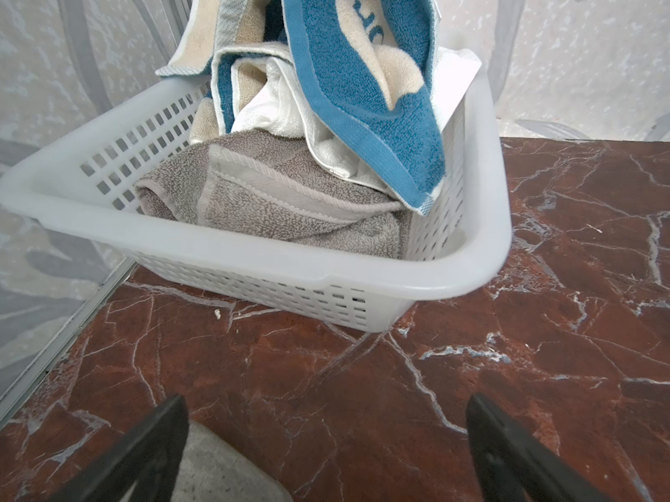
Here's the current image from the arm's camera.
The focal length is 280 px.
Question: Out of the blue-and-cream towel at (360,109) and point (3,369), which one is the farther away?
1. the blue-and-cream towel at (360,109)
2. point (3,369)
Answer: 2

Question: Please report how much more distance separates the camera from point (527,98) than from point (367,44).
1. 0.344 m
2. 0.732 m
3. 0.162 m
4. 1.555 m
Answer: 3

Question: Find the distance between point (91,273) and the camera.
1. 0.572 m
2. 1.138 m
3. 2.264 m
4. 0.287 m
Answer: 4

Question: Compared with point (59,474), is point (110,468) farther from the camera?
1. Yes
2. No
Answer: 2

Question: Depth reading at point (214,303)?
1. 0.129 m
2. 0.220 m
Answer: 2

Question: Length of the straight line joining the blue-and-cream towel at (360,109) and point (367,44)?
1. 0.065 m
2. 0.097 m
Answer: 1

